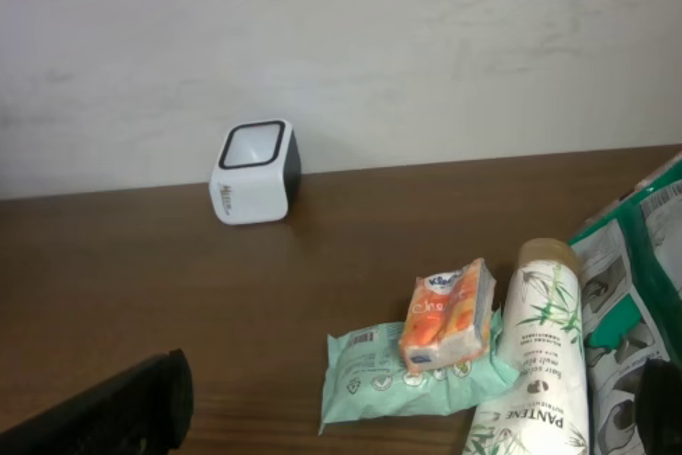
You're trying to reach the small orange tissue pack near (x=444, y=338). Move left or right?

The small orange tissue pack near (x=444, y=338)? right.

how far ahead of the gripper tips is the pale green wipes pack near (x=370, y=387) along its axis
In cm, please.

Roughly 12.8 cm ahead of the tips.

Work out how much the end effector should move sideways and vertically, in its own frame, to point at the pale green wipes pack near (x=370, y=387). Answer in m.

Shift 0.019 m left and 0.130 m down.

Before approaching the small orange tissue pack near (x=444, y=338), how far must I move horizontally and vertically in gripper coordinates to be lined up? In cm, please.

Shift 2.2 cm right and 9.3 cm down.

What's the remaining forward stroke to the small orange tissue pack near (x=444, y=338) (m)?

0.128 m.

